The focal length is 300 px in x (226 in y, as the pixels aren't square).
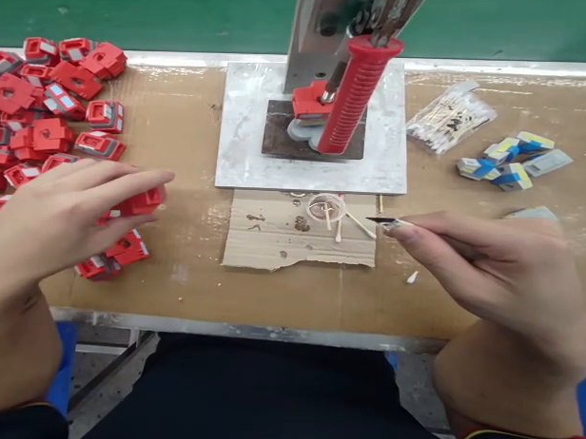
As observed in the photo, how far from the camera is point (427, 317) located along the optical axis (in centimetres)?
34.6

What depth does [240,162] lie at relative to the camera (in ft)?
1.02

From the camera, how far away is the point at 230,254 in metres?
0.32

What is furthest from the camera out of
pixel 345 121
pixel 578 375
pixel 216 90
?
pixel 216 90

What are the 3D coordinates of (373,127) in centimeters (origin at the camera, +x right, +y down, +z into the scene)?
(8.4, -13.3, 33.0)

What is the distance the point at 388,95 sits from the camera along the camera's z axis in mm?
333

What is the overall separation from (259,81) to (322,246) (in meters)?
0.25

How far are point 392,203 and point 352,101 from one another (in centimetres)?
21.0

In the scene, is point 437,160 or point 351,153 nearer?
point 351,153

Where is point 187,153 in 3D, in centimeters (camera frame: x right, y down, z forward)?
(-12.4, -10.2, 32.5)

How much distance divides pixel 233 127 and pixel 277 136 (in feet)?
0.20

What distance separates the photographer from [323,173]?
12.57 inches

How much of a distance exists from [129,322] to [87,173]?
0.767ft

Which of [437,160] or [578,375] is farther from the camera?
[437,160]

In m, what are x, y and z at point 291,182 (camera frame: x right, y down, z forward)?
(-0.003, -0.053, 0.313)

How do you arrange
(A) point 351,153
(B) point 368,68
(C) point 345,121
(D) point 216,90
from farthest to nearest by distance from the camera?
1. (D) point 216,90
2. (A) point 351,153
3. (C) point 345,121
4. (B) point 368,68

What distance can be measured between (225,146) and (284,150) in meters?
0.07

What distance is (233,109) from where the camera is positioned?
1.030 feet

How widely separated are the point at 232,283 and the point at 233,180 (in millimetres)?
146

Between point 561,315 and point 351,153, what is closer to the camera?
point 561,315

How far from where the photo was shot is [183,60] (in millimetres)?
326

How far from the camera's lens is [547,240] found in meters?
0.17

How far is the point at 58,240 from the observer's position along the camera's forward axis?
0.538 ft
